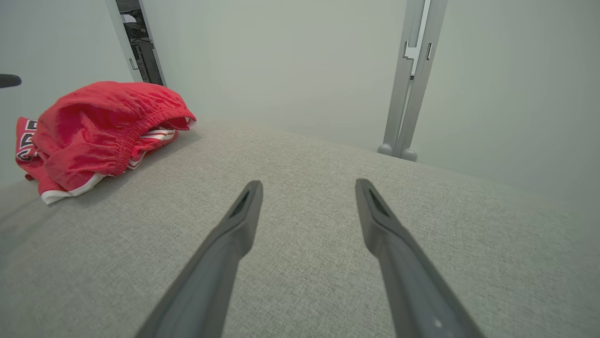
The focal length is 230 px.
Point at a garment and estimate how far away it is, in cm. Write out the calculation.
Position in the image: (103, 122)
Edges: (81, 88), (121, 173)
Size in the image = √((121 - 81)² + (173 - 88)²) = 94 px
Actual size ≈ 11.7 cm
Distance = focal length × actual size / size in the image = 230 × 11.7 / 94 = 28.6 cm
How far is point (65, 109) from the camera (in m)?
0.262
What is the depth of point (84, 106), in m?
0.272
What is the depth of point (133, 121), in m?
0.318
